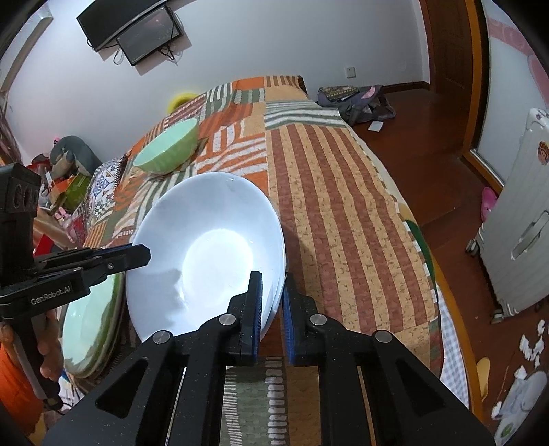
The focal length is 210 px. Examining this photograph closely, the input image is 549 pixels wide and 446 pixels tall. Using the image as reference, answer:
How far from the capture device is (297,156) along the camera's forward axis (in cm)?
23.4

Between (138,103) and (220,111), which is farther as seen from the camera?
(138,103)

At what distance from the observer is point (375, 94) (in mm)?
1000

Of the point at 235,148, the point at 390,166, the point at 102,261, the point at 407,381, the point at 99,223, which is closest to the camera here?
the point at 407,381

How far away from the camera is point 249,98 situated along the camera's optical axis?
529mm

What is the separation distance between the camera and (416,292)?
0.136m

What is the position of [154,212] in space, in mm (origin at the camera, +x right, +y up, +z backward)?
(-102, 14, -170)

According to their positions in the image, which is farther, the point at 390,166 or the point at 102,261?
the point at 390,166

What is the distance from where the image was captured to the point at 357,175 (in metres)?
0.217

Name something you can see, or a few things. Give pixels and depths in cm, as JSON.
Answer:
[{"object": "dark bag", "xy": [353, 101], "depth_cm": 107.2}]

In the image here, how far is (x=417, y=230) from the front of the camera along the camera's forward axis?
174mm

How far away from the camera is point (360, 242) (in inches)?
6.66

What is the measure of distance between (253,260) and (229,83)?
73.1 centimetres

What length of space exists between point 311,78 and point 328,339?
5.503 ft

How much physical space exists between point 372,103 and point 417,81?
0.944 m

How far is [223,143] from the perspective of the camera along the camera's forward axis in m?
0.315

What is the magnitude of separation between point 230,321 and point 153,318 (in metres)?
0.112

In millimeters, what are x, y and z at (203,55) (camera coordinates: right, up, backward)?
(-430, 1138, -1002)
